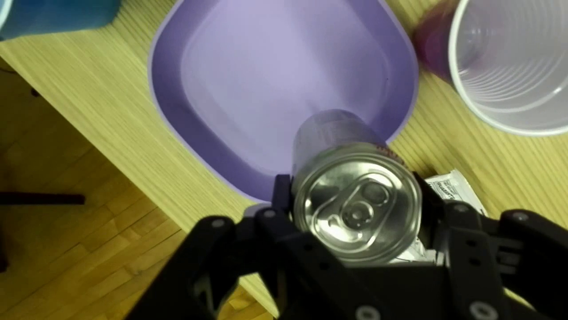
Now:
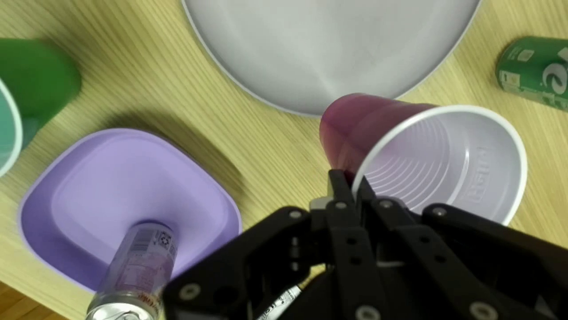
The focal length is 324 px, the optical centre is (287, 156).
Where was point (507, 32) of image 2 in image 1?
out of view
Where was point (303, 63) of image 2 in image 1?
out of view
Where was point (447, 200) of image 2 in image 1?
out of view
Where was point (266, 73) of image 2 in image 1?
out of view
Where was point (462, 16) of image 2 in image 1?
out of view
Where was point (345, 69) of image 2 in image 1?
out of view
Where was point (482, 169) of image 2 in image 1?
out of view
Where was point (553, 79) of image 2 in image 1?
out of view
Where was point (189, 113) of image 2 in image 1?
out of view
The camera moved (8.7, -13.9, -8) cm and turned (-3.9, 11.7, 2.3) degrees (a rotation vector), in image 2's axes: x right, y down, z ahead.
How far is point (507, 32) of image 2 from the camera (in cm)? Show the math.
Match in image 1: out of view, so can't triangulate
Depth ≈ 31.9 cm
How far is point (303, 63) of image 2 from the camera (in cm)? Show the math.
Match in image 1: out of view, so can't triangulate
Depth ≈ 30.1 cm
